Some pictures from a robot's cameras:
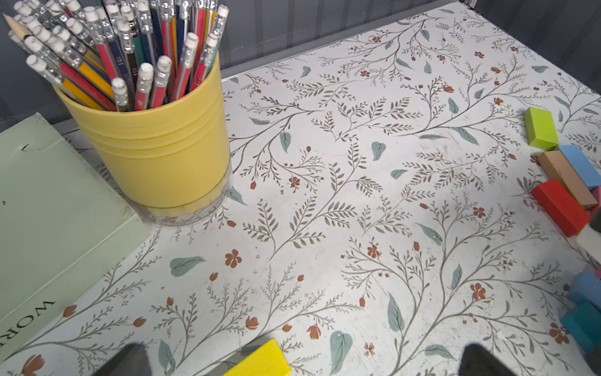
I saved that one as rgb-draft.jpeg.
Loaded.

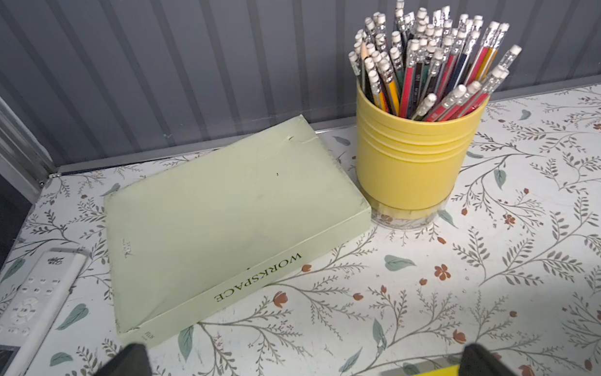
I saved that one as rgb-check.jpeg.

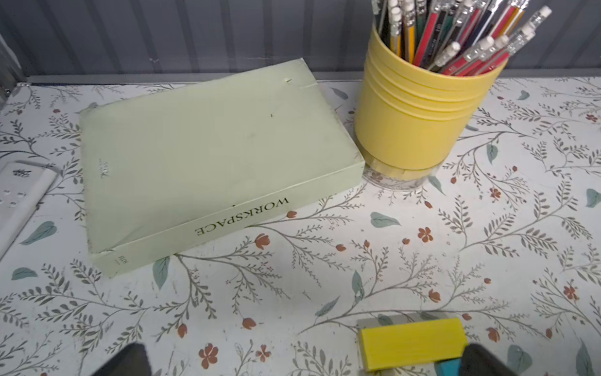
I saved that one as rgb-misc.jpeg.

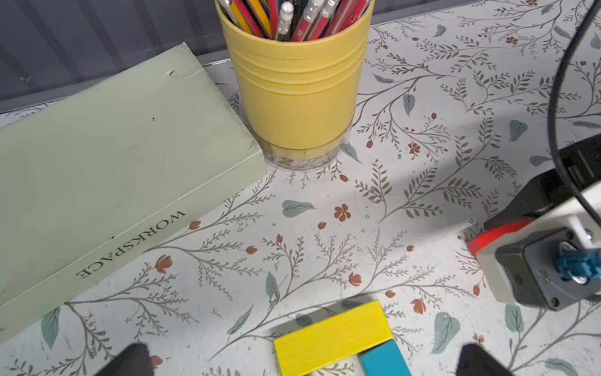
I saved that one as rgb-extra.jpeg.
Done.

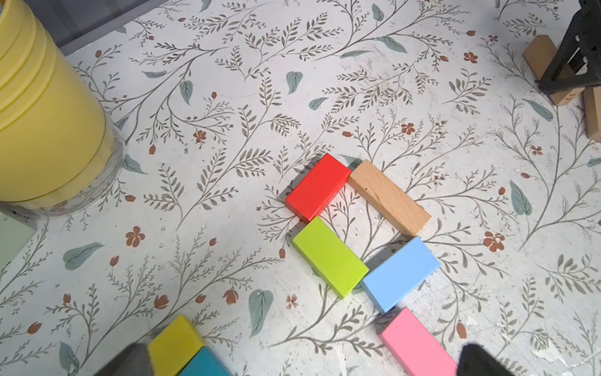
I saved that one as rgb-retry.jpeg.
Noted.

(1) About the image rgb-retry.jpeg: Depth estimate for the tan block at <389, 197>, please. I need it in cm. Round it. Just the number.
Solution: 29
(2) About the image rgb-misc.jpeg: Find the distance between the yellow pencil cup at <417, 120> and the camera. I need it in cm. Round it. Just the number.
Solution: 28
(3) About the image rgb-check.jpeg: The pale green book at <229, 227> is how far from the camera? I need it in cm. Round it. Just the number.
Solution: 36
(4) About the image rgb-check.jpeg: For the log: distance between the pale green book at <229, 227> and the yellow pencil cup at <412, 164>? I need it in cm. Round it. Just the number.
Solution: 20
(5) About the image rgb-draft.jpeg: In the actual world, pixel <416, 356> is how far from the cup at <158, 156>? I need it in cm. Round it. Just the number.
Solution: 27
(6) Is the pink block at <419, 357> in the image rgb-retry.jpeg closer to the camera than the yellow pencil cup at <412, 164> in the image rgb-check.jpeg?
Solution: Yes.
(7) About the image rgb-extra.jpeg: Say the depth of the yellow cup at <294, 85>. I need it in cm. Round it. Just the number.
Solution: 23
